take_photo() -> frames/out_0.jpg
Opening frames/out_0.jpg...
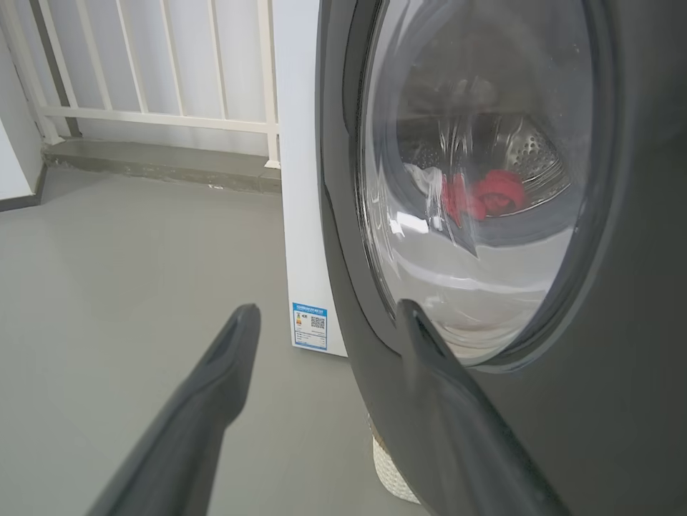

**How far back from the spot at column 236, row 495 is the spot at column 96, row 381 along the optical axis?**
approx. 0.143 m

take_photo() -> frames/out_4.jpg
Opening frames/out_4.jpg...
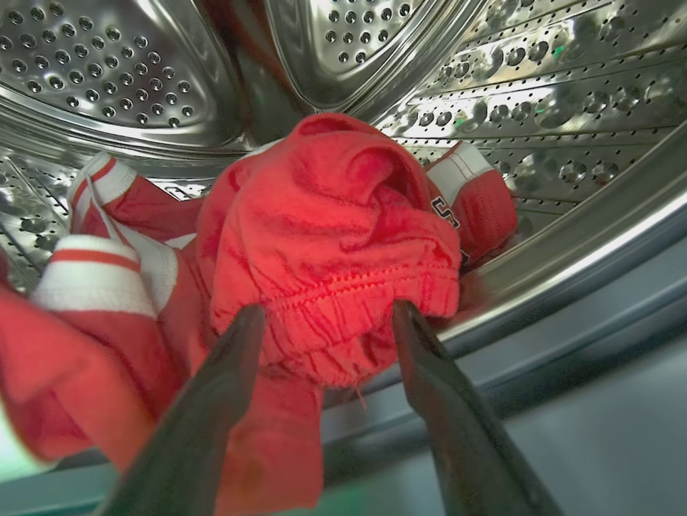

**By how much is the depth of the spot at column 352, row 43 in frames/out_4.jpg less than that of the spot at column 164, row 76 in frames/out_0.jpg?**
0.899 m

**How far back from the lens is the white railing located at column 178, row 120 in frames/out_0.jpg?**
approx. 1.240 m

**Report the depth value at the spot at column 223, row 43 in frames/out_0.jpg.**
approx. 1.072 m

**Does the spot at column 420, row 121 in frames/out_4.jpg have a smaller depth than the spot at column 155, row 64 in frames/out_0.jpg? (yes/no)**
yes

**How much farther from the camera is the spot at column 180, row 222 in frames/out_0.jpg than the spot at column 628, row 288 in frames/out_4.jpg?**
1.033 m

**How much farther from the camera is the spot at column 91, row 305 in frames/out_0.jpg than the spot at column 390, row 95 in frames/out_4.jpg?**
0.505 m

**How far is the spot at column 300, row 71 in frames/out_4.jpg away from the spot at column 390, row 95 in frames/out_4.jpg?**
approx. 0.078 m

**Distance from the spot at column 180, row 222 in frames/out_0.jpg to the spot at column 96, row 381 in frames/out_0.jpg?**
approx. 0.616 m

